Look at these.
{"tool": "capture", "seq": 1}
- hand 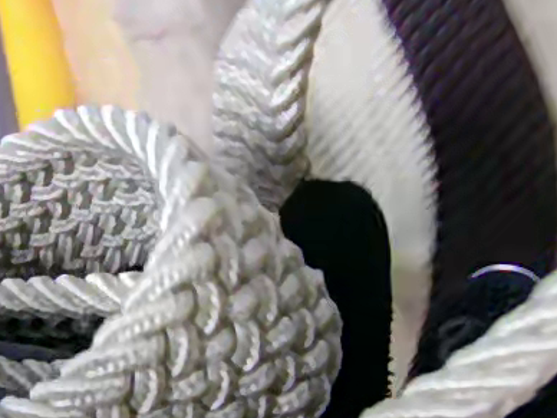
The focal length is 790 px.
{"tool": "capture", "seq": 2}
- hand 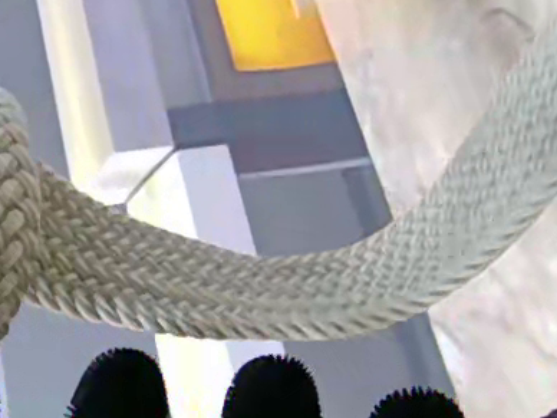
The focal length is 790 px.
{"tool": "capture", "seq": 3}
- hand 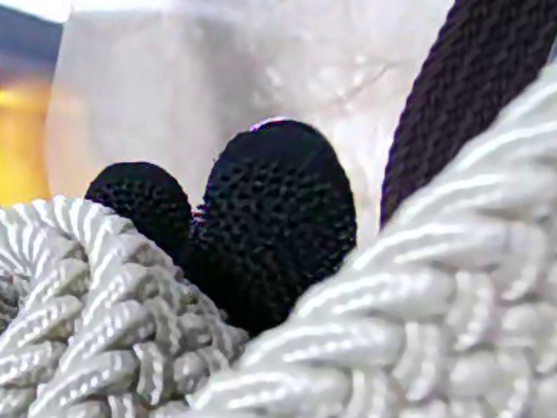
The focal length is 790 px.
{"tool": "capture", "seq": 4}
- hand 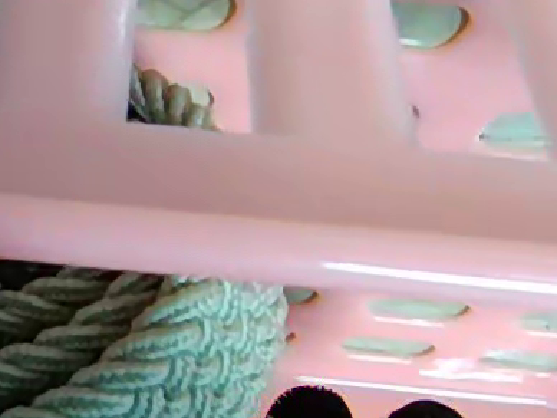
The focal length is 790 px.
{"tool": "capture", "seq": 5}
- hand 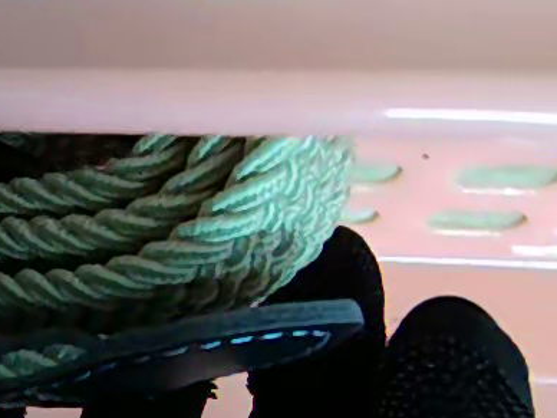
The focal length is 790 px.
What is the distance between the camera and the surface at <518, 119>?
6.9 cm.
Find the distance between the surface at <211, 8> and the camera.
7.0 cm, roughly.
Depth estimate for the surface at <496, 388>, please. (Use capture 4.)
The depth is 19.5 cm.
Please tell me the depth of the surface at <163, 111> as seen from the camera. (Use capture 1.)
The depth is 48.6 cm.
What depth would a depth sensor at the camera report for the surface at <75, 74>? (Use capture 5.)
6.4 cm from the camera.
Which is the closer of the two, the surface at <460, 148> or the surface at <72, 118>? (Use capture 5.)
The surface at <72, 118> is closer.
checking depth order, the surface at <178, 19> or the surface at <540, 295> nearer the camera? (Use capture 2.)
The surface at <540, 295> is the nearer one.
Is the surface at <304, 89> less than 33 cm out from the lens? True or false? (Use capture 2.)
False
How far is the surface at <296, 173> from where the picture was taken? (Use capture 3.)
Depth: 11.0 cm.
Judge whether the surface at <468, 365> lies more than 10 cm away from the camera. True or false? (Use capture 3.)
False
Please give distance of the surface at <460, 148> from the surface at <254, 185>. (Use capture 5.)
About 7.2 cm.
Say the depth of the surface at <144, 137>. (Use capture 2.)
Estimated at 48.8 cm.
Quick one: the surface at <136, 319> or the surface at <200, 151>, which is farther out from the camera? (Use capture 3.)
The surface at <200, 151> is further away.
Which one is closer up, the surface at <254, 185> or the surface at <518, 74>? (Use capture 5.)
The surface at <518, 74> is closest.
